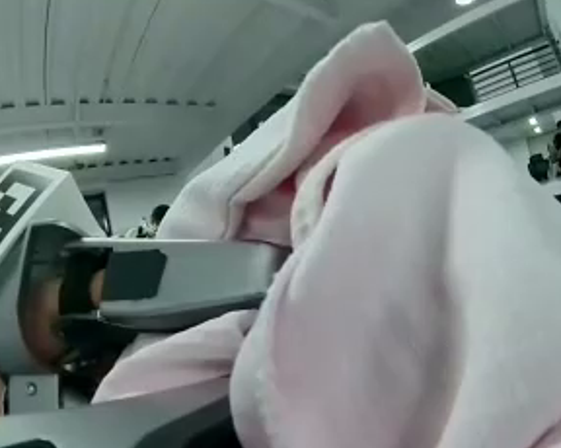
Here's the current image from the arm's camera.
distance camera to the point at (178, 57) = 2.5 meters
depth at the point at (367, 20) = 2.0 meters
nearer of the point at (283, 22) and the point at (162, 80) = the point at (283, 22)
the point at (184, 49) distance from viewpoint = 2.4 meters
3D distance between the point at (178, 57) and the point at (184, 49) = 0.1 meters
